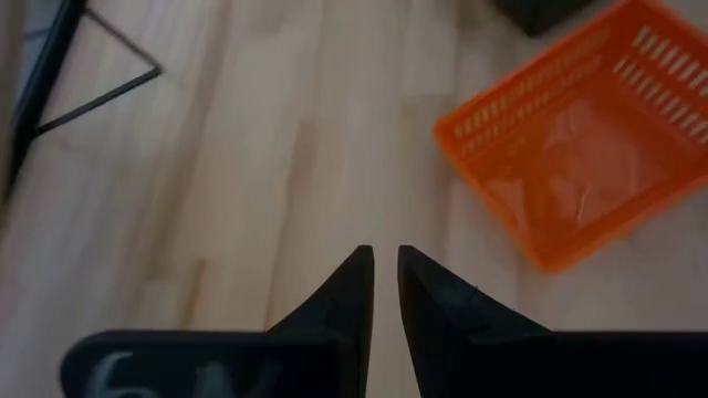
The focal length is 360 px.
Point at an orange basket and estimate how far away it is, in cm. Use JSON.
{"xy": [573, 145], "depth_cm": 26.0}
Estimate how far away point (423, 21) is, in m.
0.330
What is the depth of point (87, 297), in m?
0.355
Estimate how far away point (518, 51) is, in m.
0.294
